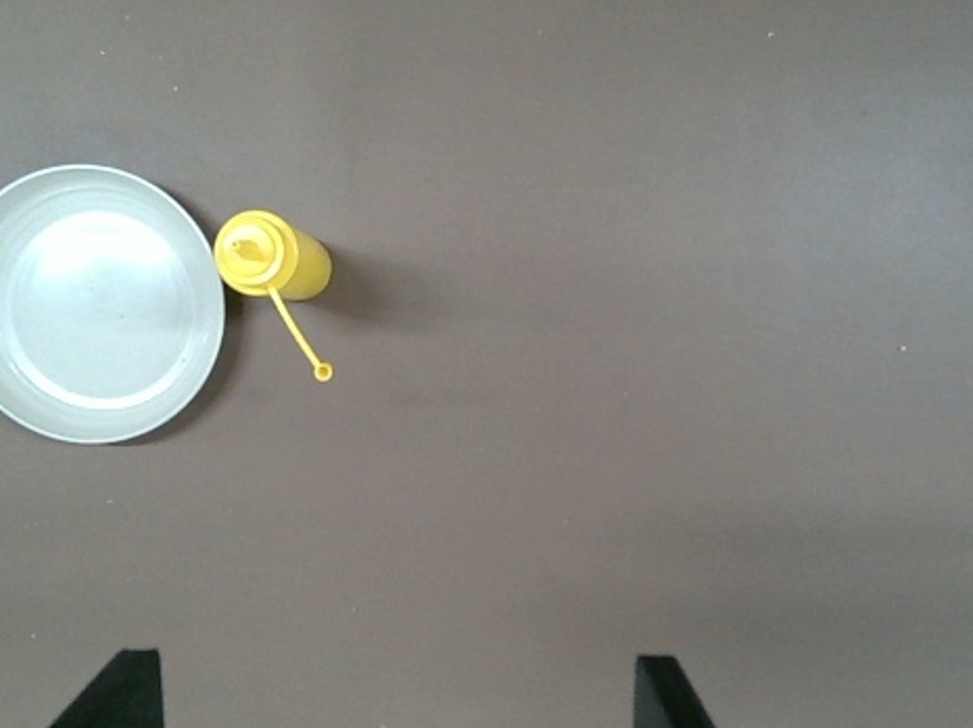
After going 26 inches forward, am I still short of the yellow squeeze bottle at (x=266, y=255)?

no

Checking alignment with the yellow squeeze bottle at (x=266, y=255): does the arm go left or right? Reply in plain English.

Left, I think.

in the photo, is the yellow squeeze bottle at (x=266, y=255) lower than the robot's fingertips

No.

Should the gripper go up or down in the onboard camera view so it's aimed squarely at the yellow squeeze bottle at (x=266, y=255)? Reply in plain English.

Looks like up.

